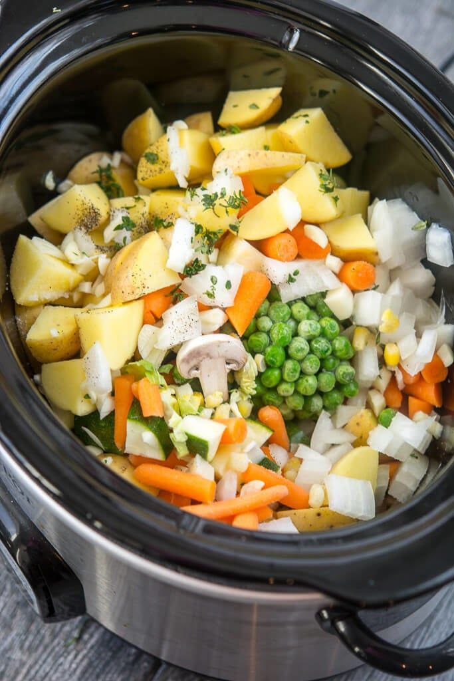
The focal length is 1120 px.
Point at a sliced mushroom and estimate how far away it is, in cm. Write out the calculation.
Pixel: (211, 361)
Endpoints: (176, 366), (247, 356)
Size in pixels = sqrt((247 - 176)^2 + (366 - 356)^2) = 72 px
Actual size ≈ 3.2 cm
Distance from the camera = focal length * actual size / size in pixels = 1120 * 3.2 / 72 = 49.8 cm
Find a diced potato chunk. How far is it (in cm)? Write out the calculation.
Pixel: (314, 137)
Endpoints: (286, 119), (348, 161)
Size in pixels = sqrt((348 - 286)^2 + (161 - 119)^2) = 75 px
Actual size ≈ 3.7 cm
Distance from the camera = focal length * actual size / size in pixels = 1120 * 3.7 / 75 = 55.3 cm
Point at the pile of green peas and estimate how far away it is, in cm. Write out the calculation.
Pixel: (300, 356)
Endpoints: (273, 288), (319, 412)
Size in pixels = sqrt((319 - 273)^2 + (412 - 288)^2) = 132 px
Actual size ≈ 6.3 cm
Distance from the camera = focal length * actual size / size in pixels = 1120 * 6.3 / 132 = 53.5 cm
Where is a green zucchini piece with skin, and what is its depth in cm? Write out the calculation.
Pixel: (147, 435)
Endpoints: (129, 409), (165, 459)
Size in pixels = sqrt((165 - 129)^2 + (459 - 409)^2) = 62 px
Actual size ≈ 2.7 cm
Distance from the camera = focal length * actual size / size in pixels = 1120 * 2.7 / 62 = 48.8 cm
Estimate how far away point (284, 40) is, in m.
0.524
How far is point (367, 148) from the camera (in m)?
0.565
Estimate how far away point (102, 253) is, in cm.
54.2
